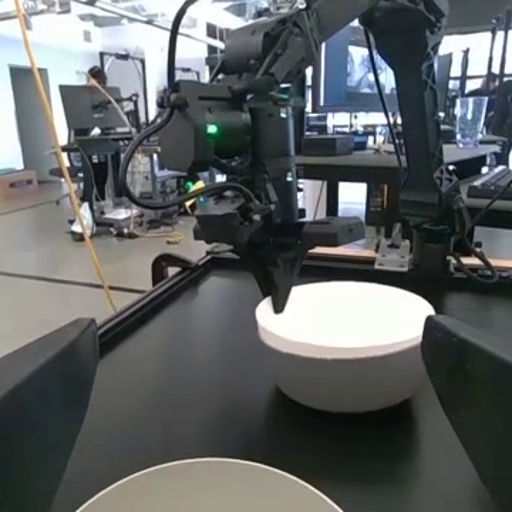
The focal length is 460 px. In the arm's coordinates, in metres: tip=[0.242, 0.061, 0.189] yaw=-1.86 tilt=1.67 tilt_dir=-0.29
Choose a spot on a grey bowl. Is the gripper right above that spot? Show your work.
Grey bowl: pixel (211, 482)
Going straight down, the gripper lands: below the image
Offset right in the image ≈ -0.022 m
Offset up in the image ≈ 0.130 m
Image right, in the arm's axes = (cos(yaw), sin(yaw)) = (cos(-1.86), sin(-1.86)) = (-0.285, -0.958)
Image up, in the arm's axes = (-sin(yaw), cos(yaw)) = (0.958, -0.285)
Move = offset right × image right + offset up × image up = -0.022 × (-0.285, -0.958) + 0.130 × (0.958, -0.285) = (0.131, -0.016) m
New position = tip + move = (0.242, 0.061) + (0.131, -0.016) = (0.373, 0.045) m
Length of the move = √(0.131² + (-0.016)²) = 0.132 m
Lined up (within 0.02 m)? 0.132 ≥ 0.02, so no
